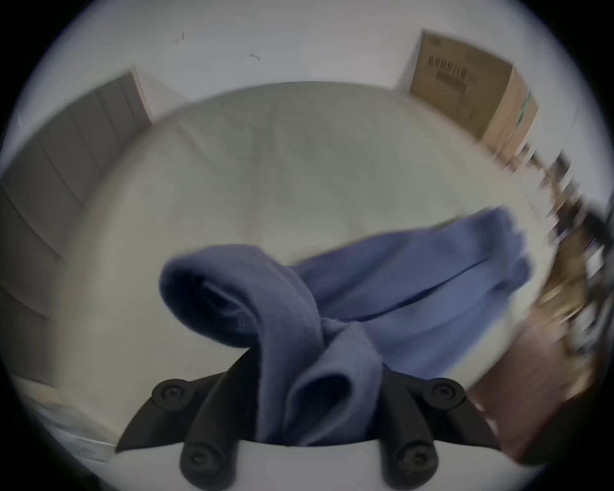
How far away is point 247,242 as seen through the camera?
203 millimetres

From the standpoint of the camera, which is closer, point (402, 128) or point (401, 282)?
point (401, 282)

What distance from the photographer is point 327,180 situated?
0.263 meters

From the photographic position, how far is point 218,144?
0.306m

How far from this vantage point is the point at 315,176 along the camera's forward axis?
265mm

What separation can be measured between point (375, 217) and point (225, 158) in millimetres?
270

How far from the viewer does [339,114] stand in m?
0.403

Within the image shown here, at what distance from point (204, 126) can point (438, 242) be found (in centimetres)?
57.1

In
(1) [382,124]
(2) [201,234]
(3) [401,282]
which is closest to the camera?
(3) [401,282]

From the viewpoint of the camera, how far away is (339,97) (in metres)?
0.494

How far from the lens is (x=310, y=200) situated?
24.1 cm

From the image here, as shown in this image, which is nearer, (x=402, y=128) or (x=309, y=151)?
(x=309, y=151)

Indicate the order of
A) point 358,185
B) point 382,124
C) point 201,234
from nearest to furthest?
point 201,234
point 358,185
point 382,124

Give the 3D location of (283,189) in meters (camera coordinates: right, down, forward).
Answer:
(-0.034, -0.081, 0.247)

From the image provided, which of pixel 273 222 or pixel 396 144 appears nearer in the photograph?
pixel 273 222

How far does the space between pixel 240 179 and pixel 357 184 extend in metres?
0.180

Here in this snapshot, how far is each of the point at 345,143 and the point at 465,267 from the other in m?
0.308

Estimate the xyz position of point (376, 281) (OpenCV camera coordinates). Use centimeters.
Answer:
(7.2, 3.7, 18.0)

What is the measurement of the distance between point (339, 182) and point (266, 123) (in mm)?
256

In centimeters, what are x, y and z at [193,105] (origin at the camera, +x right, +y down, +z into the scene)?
(-46.0, -57.0, 49.2)

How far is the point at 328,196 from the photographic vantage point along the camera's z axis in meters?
0.247

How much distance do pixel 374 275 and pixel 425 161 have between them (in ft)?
1.110

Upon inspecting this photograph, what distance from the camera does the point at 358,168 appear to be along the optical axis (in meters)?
0.284
